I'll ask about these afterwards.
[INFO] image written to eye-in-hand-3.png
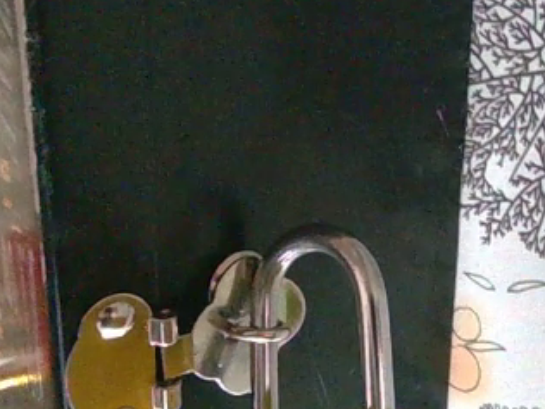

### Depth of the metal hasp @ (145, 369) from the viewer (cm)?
About 9.3 cm

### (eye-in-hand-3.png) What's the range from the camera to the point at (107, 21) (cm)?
About 7.8 cm

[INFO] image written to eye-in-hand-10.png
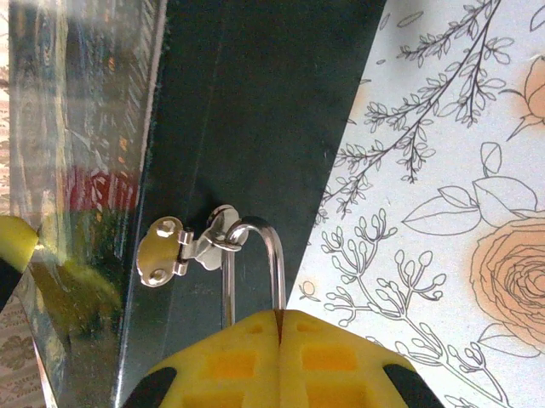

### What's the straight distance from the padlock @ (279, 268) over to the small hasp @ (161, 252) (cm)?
About 3.2 cm

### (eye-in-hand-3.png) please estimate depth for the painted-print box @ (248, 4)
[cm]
About 8.9 cm

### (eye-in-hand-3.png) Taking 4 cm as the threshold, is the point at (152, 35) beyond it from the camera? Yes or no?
Yes

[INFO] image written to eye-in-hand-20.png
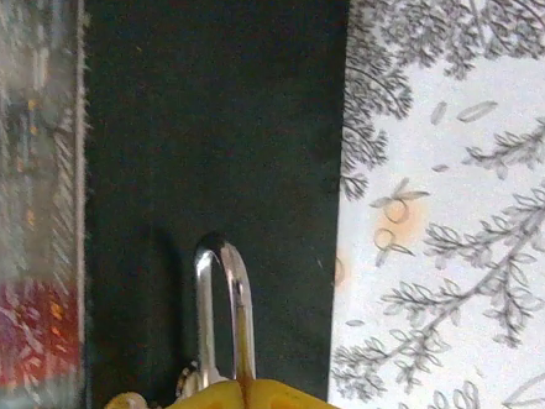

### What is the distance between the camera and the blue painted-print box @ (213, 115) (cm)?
About 11.4 cm

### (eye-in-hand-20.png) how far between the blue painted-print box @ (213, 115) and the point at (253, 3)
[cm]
About 3.1 cm

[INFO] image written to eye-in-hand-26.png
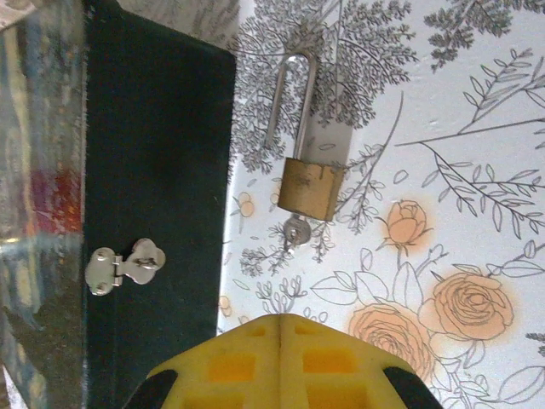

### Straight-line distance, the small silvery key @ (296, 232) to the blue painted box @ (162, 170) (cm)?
About 7.5 cm

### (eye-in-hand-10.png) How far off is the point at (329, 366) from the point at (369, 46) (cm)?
About 11.4 cm

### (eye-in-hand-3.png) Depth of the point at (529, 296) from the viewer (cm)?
About 13.0 cm

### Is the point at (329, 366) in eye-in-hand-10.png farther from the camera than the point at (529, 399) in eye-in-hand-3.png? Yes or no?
No

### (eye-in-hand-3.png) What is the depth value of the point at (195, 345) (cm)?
About 9.6 cm

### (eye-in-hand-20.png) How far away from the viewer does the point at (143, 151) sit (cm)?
About 9.9 cm

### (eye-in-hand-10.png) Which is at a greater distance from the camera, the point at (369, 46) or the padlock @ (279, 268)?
The point at (369, 46)

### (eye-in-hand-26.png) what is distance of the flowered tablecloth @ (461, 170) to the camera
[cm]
About 12.7 cm

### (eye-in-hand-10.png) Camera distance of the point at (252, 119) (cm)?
About 10.1 cm

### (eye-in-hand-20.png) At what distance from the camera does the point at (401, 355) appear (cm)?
About 14.0 cm

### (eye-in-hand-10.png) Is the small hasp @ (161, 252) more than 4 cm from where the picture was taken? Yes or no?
Yes

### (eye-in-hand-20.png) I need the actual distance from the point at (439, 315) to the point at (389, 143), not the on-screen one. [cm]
About 5.0 cm

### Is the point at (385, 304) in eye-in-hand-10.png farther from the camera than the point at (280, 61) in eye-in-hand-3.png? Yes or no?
Yes

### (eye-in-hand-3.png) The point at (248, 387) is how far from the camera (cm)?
About 10.3 cm

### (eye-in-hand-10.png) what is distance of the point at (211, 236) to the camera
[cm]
About 9.7 cm

